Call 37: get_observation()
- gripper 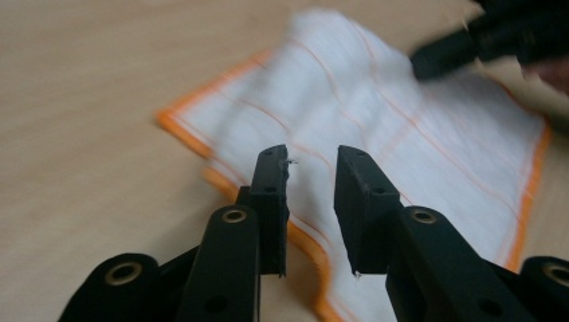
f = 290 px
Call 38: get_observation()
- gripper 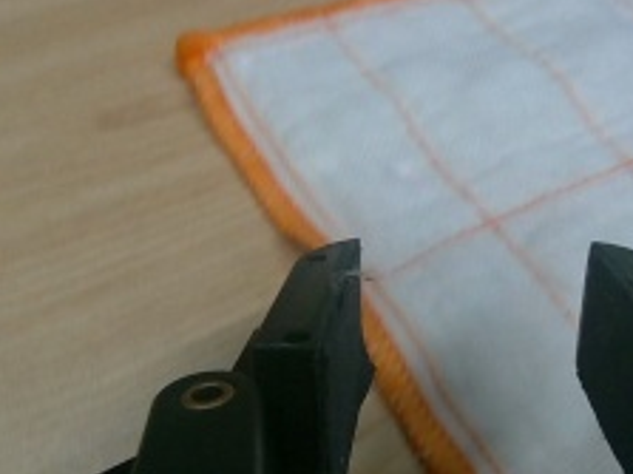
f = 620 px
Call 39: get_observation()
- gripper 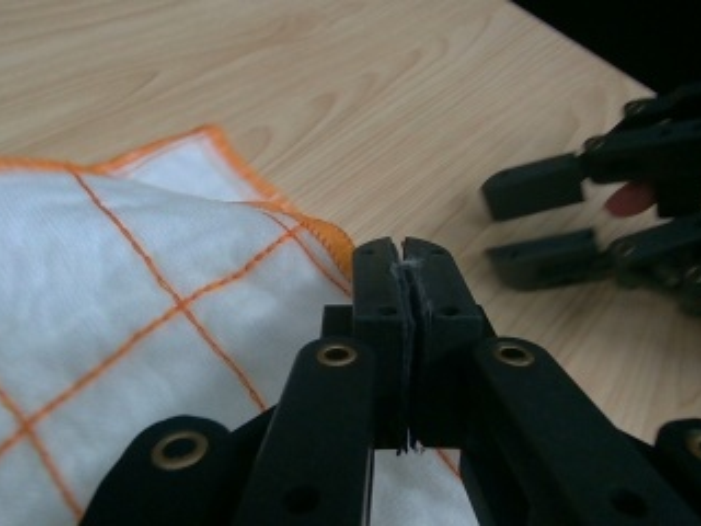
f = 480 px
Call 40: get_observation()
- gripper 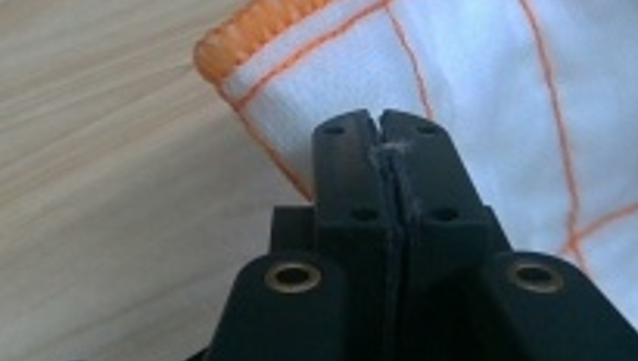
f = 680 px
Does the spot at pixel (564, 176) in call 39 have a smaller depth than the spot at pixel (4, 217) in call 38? No
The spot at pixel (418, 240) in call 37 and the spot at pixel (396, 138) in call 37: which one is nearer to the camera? The spot at pixel (418, 240) in call 37
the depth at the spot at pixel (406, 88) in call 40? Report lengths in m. 0.136 metres
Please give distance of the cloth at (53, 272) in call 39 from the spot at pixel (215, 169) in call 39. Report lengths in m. 0.079 metres
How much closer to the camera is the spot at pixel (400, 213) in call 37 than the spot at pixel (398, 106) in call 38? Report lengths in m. 0.100 metres
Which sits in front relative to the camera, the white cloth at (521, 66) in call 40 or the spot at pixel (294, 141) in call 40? The spot at pixel (294, 141) in call 40
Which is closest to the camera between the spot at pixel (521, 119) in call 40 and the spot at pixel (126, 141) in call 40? The spot at pixel (521, 119) in call 40
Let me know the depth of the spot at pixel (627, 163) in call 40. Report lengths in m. 0.176 metres
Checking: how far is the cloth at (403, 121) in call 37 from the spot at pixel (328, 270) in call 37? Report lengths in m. 0.127 metres
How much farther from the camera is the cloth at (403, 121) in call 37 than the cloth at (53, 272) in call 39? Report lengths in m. 0.046 metres
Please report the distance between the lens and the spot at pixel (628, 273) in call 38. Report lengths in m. 0.084 metres
